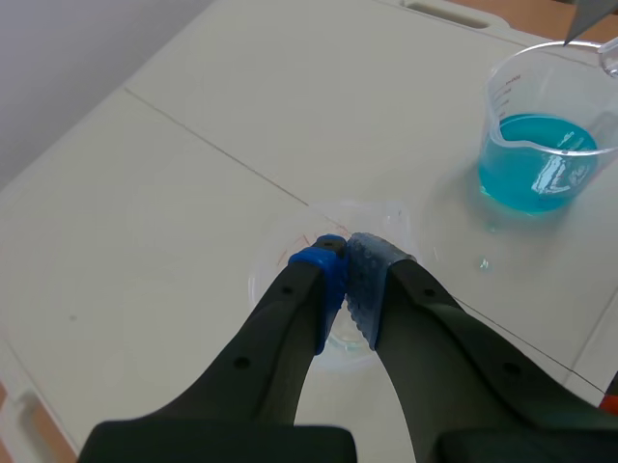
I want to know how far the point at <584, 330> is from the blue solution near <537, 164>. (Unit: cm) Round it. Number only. 12
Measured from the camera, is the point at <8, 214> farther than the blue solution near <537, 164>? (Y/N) Y
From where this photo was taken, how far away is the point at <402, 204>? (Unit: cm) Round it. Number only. 32
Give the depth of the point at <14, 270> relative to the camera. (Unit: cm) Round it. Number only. 37
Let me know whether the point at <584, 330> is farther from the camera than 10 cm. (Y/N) Y
